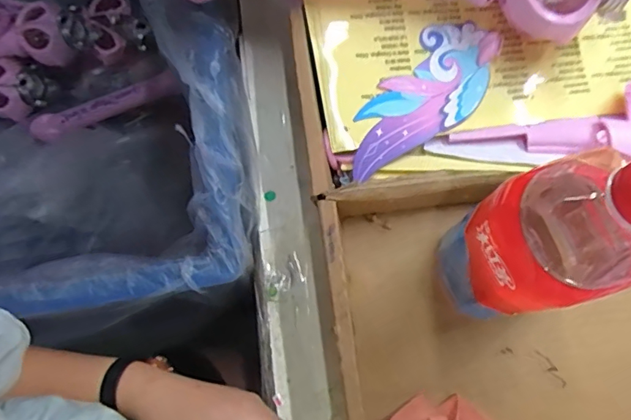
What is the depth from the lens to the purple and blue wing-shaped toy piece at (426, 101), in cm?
40.5
